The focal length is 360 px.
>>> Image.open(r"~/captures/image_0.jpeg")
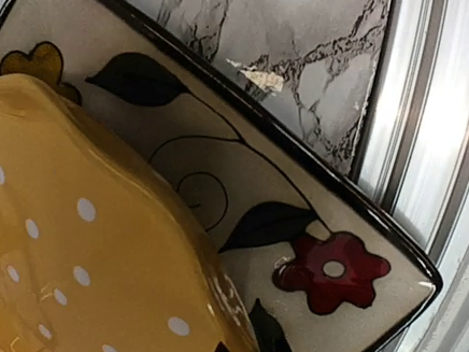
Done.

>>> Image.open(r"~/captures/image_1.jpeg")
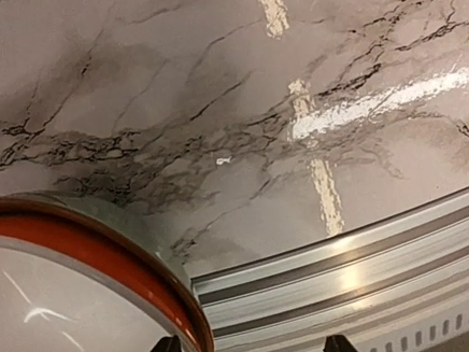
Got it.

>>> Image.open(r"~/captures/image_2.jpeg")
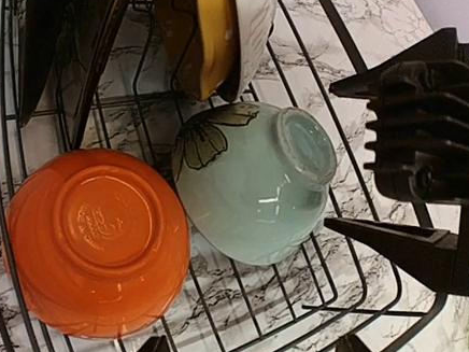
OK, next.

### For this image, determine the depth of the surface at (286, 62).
~37.2 centimetres.

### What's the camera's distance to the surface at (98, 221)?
~16.6 centimetres.

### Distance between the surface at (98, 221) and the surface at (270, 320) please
~16.4 centimetres.

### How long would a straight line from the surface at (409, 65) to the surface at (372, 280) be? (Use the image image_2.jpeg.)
~29.4 centimetres.

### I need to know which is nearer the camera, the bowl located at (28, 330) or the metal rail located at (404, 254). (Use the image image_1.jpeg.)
The bowl.

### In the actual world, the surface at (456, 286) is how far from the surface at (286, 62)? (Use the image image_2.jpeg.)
~29.9 centimetres.

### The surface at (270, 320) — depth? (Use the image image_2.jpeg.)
~26.7 centimetres.

